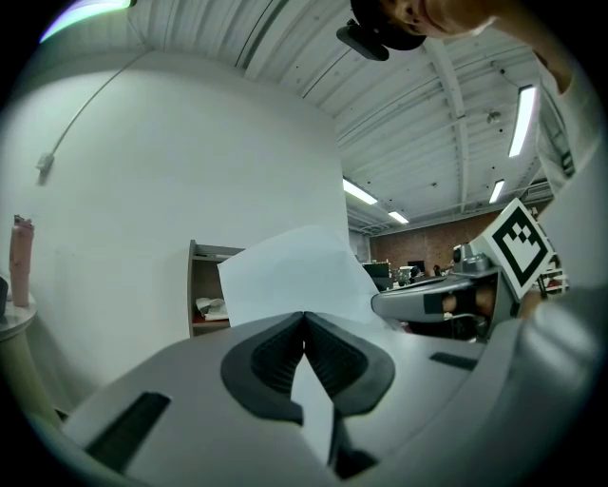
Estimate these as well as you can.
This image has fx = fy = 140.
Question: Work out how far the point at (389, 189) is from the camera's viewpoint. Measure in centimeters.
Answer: 272.9cm

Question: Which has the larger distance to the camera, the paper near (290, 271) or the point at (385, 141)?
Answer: the point at (385, 141)

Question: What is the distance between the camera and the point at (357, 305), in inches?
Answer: 6.3in

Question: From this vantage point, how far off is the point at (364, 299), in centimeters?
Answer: 16.6cm

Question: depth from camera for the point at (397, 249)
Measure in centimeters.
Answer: 435.4cm

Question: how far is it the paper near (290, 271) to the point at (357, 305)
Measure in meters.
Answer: 0.094m

